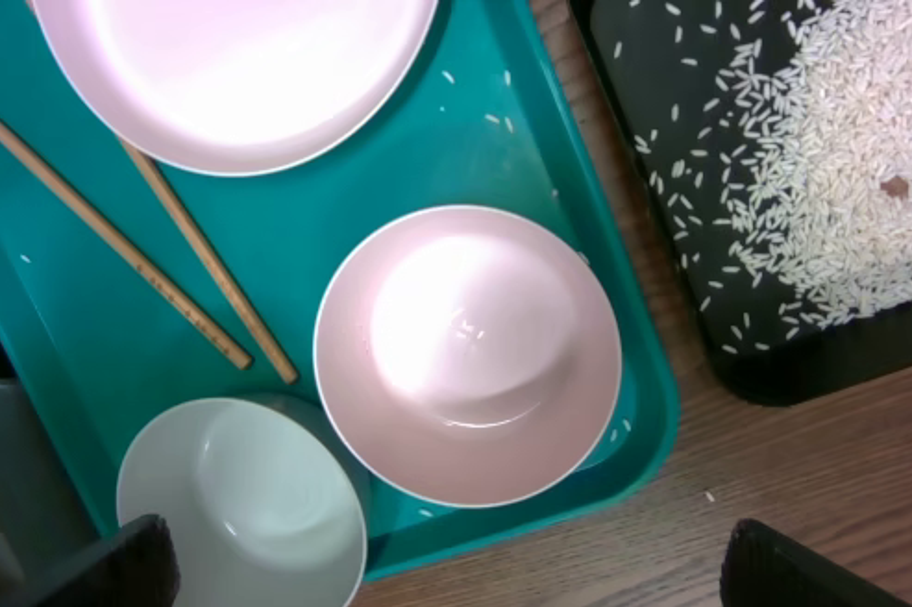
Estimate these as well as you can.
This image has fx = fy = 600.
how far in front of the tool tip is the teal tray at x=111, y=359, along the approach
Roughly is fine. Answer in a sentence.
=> Counting only the direction the gripper points, the teal tray is ahead of the jaw tips by 21 cm.
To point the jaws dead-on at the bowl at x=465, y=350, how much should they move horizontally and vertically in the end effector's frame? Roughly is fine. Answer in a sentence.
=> In the gripper's own frame, pointing the fingers straight at the bowl at x=465, y=350 calls for a shift of 1 cm right and 5 cm down.
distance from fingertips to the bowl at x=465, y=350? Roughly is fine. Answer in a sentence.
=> The separation between the fingertips and the bowl at x=465, y=350 measures 19 cm.
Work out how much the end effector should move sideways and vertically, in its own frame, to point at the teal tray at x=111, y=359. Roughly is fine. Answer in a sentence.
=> In the gripper frame, pointing the fingers straight at the teal tray at x=111, y=359 calls for a shift of 18 cm left and 7 cm down.
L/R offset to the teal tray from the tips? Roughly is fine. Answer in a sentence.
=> The sideways correction needed to align the end effector with the teal tray is 18 cm left.
